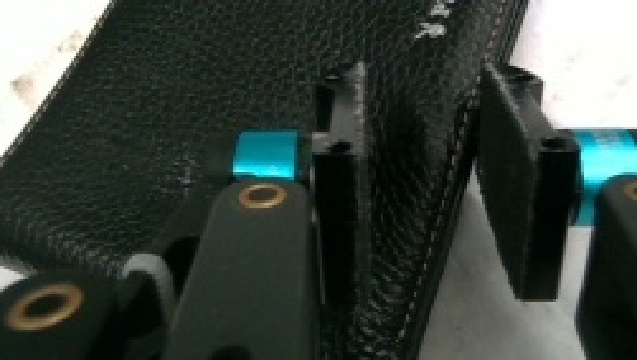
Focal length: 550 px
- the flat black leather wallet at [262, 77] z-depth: 12 centimetres
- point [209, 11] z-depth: 13 centimetres
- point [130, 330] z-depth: 7 centimetres
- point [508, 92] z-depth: 9 centimetres
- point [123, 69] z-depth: 13 centimetres
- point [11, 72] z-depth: 16 centimetres
